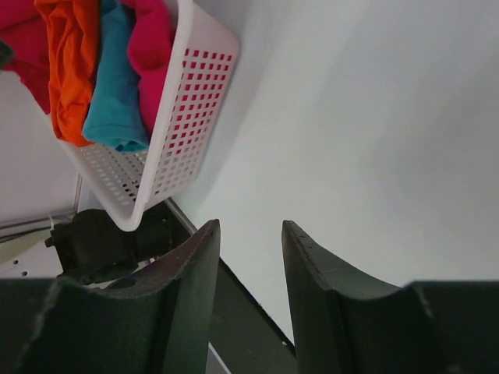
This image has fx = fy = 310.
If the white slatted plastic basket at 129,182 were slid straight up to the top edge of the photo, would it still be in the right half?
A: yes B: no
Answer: B
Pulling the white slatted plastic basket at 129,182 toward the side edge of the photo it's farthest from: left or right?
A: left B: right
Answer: B
